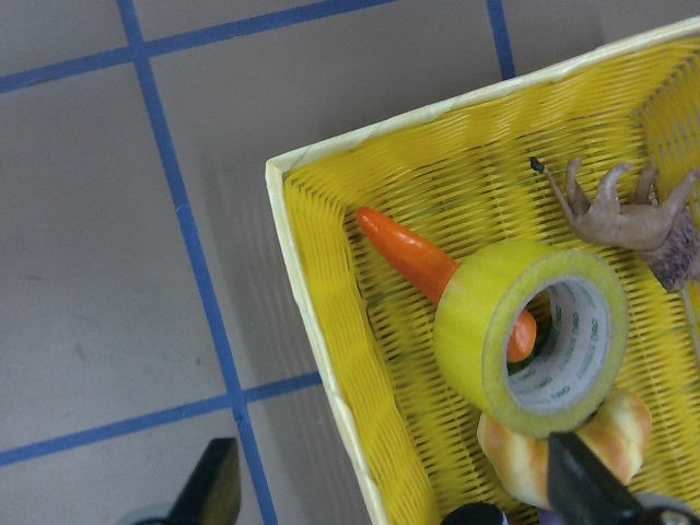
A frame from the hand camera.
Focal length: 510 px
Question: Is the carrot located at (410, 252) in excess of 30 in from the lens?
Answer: nope

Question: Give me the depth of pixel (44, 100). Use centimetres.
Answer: 32.9

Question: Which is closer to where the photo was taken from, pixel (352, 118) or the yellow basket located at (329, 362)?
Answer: yellow basket located at (329, 362)

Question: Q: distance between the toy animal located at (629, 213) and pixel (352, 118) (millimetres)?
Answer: 189

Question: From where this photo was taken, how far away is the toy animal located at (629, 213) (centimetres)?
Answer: 32.5

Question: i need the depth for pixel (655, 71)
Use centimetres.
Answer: 30.2

